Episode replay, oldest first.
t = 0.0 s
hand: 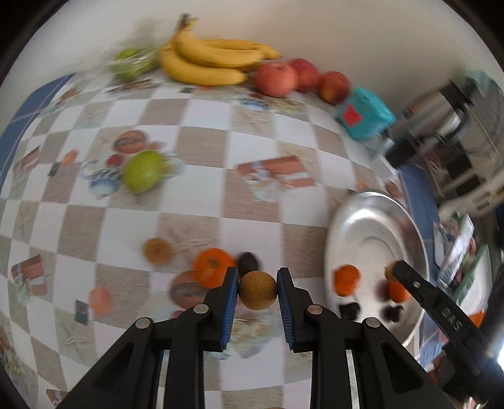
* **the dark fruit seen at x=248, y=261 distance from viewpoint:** 16.9 centimetres
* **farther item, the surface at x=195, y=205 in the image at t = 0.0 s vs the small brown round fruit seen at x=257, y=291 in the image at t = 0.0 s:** the surface at x=195, y=205 in the image at t = 0.0 s
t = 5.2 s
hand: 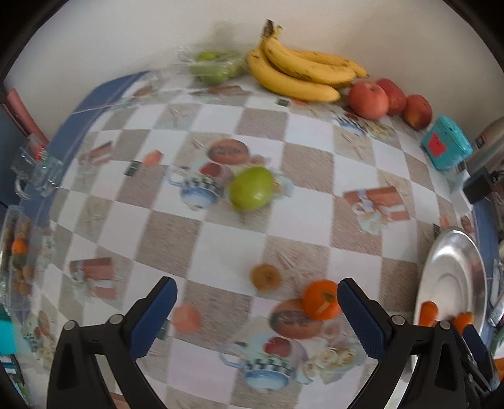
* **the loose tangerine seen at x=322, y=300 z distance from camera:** 13.9 centimetres
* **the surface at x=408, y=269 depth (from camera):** 17.3 centimetres
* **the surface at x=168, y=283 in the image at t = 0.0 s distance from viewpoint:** 16.2 centimetres
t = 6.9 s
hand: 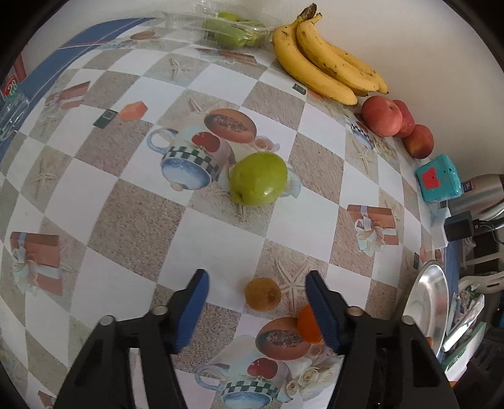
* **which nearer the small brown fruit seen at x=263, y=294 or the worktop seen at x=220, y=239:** the small brown fruit
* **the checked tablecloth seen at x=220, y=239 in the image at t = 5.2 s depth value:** 18.7 centimetres
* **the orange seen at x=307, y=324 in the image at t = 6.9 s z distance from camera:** 12.5 centimetres
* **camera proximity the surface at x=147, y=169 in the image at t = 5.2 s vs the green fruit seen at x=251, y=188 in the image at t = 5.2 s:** the green fruit seen at x=251, y=188 in the image at t = 5.2 s
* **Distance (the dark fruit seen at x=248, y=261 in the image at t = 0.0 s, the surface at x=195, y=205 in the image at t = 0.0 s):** 8.1 centimetres
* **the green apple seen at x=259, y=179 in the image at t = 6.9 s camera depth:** 12.7 centimetres
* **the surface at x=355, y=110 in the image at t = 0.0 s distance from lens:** 27.5 centimetres
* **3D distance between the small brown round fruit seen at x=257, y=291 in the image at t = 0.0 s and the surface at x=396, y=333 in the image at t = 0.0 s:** 25.4 centimetres
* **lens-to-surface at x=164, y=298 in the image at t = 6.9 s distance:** 11.9 centimetres
